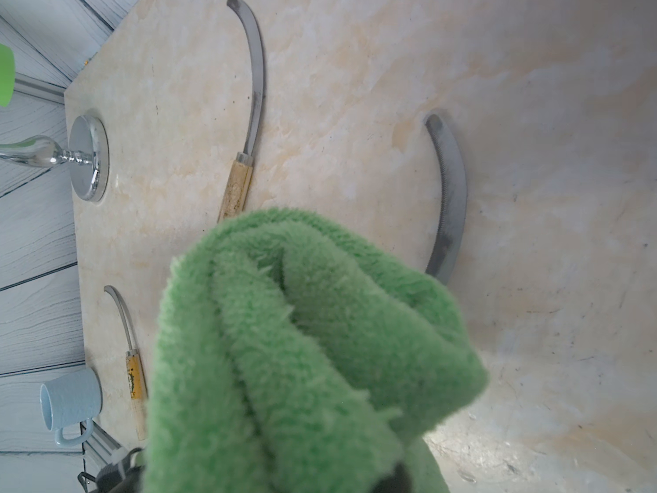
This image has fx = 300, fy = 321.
Say which is more distant from the camera: the plain-handled sickle @ [257, 97] or the spot at pixel [457, 56]. Reply in plain English.
Seen from the camera, of the plain-handled sickle @ [257, 97] and the spot at pixel [457, 56] the further one is the plain-handled sickle @ [257, 97].

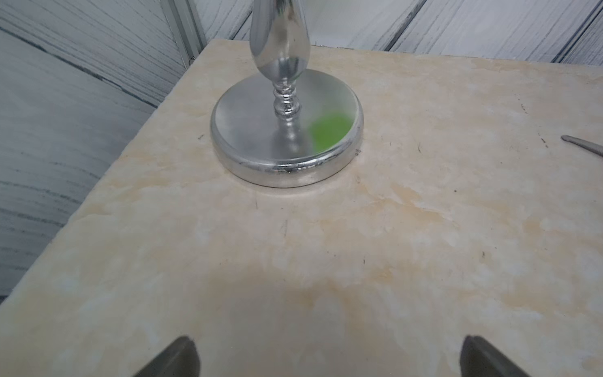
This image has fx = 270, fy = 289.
Say which is more distant from the camera: the polished chrome stand @ [285, 153] or the spot at pixel [73, 166]. Reply in plain English.
Seen from the camera, of the polished chrome stand @ [285, 153] and the spot at pixel [73, 166] the further one is the spot at pixel [73, 166].

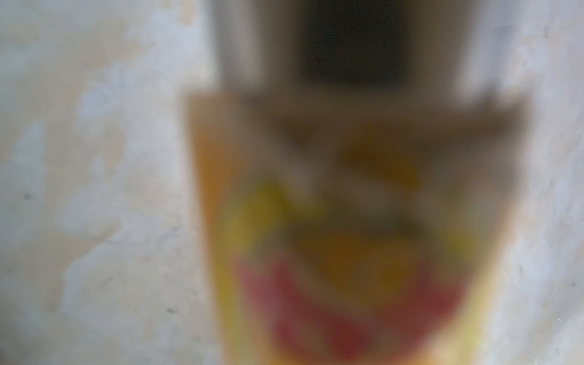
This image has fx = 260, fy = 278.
Say which is more distant from the camera: the spot at pixel [167, 249] or the spot at pixel [516, 297]. Reply in plain English.
Seen from the camera, of the spot at pixel [167, 249] and the spot at pixel [516, 297] the further one is the spot at pixel [516, 297].

